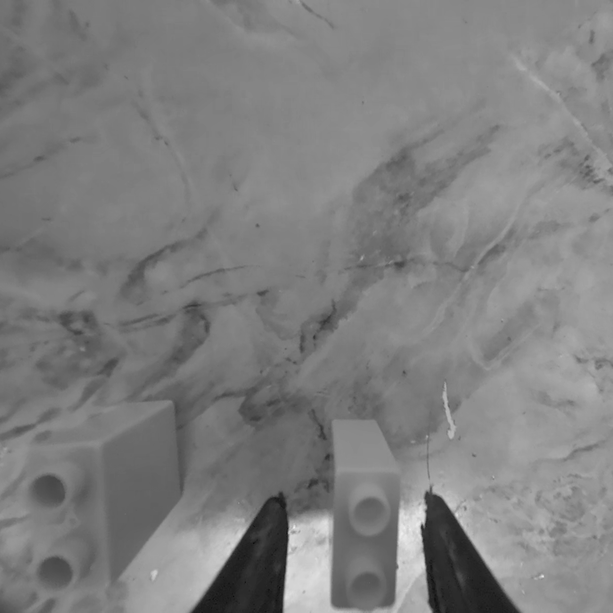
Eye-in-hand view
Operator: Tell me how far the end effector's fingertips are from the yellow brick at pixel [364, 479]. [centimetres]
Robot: about 2.3cm
